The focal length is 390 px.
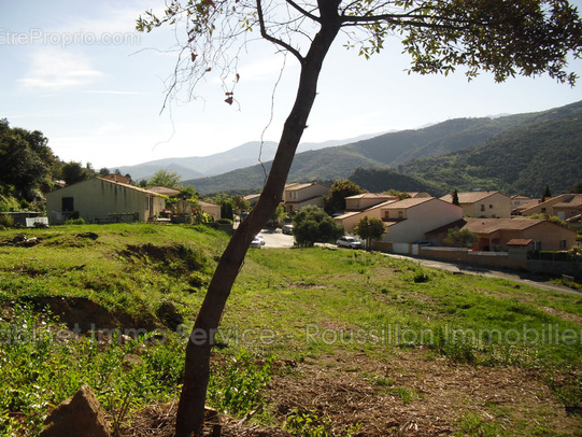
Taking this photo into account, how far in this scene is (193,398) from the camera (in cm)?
361

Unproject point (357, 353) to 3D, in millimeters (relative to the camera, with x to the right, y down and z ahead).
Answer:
(1537, 3125, 8987)

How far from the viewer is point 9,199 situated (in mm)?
35600

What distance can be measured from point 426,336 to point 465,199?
229 ft

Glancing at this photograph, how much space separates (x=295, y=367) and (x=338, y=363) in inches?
40.5

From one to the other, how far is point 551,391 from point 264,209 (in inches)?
270

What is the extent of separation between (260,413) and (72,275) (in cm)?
696

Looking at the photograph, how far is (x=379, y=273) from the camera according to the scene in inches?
1002

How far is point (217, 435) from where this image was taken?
12.1 feet

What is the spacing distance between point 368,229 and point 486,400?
140 ft

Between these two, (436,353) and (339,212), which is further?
(339,212)

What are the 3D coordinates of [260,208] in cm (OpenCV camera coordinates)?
(-29, -10, 372)

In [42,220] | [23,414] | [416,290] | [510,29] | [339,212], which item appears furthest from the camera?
[339,212]

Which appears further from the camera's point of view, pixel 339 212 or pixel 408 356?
pixel 339 212

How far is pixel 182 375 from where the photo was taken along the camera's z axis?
5944 mm

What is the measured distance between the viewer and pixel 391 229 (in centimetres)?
5274

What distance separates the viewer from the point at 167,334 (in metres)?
9.19

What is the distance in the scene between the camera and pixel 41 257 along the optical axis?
429 inches

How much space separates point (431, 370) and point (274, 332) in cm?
421

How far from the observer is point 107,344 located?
7311 millimetres

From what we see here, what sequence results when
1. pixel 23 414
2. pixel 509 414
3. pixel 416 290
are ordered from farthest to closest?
pixel 416 290 > pixel 509 414 > pixel 23 414

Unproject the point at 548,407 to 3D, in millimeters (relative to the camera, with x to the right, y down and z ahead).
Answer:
(4174, 3071, 6408)

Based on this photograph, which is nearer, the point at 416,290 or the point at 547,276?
the point at 416,290
